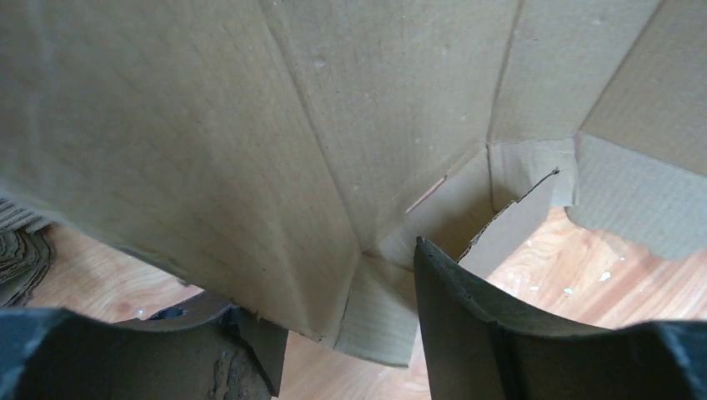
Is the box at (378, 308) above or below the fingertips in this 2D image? below
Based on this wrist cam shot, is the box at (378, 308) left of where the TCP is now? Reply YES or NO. NO
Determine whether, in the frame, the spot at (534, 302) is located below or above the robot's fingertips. below
